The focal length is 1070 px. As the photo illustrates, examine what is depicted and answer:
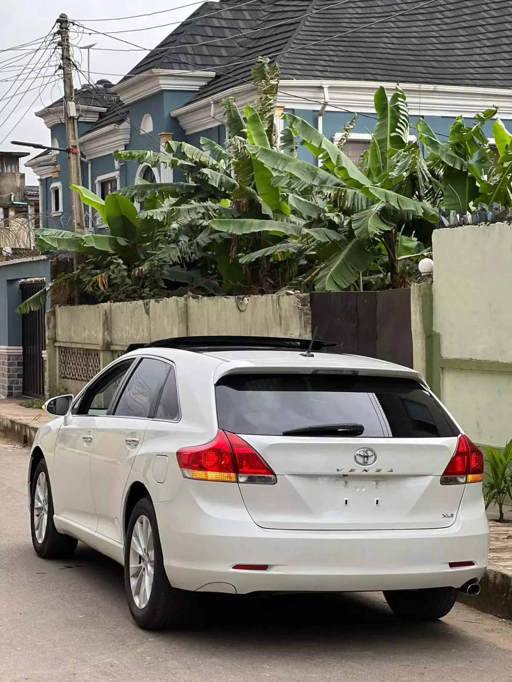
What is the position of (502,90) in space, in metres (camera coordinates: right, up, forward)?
(5.51, 5.61, 23.92)

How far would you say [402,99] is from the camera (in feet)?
47.6

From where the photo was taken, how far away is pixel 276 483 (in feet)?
18.1

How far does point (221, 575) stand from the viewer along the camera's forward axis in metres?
5.48

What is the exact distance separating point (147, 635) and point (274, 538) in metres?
1.10

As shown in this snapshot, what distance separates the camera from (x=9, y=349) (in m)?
25.1

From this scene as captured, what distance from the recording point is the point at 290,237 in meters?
15.1

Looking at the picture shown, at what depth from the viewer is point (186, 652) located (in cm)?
568

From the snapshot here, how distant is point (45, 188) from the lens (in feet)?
112

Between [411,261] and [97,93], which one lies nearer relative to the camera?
[411,261]

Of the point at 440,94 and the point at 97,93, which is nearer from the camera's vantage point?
the point at 440,94

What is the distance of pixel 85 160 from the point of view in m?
30.4

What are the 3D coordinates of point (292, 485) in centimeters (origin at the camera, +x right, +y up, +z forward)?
(19, -75, 554)

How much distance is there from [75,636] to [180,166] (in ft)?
39.7

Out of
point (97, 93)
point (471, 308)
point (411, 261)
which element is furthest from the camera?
point (97, 93)

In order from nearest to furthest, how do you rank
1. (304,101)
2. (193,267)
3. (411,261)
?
(411,261) < (193,267) < (304,101)

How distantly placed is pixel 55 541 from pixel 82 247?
37.0 ft

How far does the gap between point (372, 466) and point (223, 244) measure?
11.4m

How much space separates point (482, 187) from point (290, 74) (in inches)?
431

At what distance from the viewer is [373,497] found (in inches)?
222

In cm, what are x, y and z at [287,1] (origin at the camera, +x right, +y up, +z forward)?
(78, 842, 2650)

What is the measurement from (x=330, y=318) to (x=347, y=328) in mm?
372
